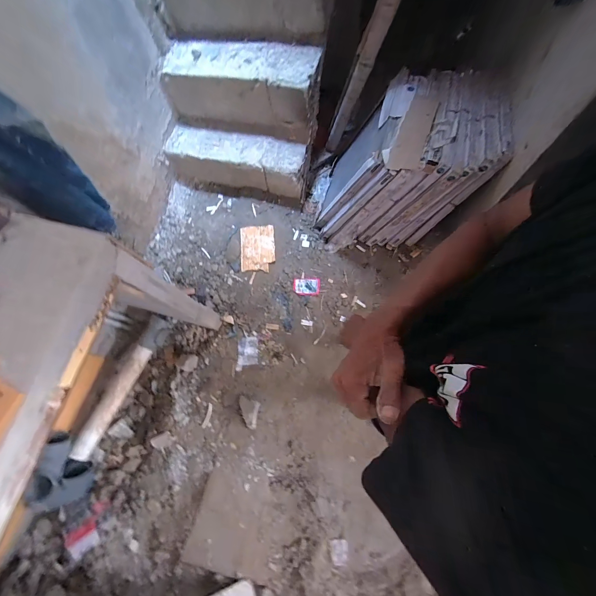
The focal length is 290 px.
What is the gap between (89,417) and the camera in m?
1.416

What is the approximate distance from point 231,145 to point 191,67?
0.377 meters

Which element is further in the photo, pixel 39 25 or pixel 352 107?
pixel 352 107

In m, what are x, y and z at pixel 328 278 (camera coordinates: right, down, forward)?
(0.175, -0.111, 1.624)

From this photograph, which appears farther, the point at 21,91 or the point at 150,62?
the point at 150,62

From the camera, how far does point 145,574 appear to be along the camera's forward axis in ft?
3.953

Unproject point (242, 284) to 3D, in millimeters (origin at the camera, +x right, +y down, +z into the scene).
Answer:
(-310, -78, 1604)

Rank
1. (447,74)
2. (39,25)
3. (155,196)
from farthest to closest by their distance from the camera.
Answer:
1. (155,196)
2. (447,74)
3. (39,25)

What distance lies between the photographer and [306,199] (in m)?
1.786

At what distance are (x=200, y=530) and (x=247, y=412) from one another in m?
0.516

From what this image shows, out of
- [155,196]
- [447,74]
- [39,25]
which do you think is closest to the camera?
[39,25]

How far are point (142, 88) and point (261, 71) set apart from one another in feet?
1.979

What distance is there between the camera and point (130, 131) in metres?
1.456

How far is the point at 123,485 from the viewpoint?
1.325 m

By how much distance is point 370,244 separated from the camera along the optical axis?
5.319ft

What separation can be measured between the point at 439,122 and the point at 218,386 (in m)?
1.538

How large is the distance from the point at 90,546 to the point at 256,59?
2.337 m

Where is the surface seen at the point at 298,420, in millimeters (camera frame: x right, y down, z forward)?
(1, 582, 1362)

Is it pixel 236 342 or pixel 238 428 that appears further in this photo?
pixel 236 342

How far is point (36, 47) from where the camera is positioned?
1.079 metres

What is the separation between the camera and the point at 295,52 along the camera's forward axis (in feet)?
4.435

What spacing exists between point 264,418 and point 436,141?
55.57 inches

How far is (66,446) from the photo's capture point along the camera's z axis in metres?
1.306
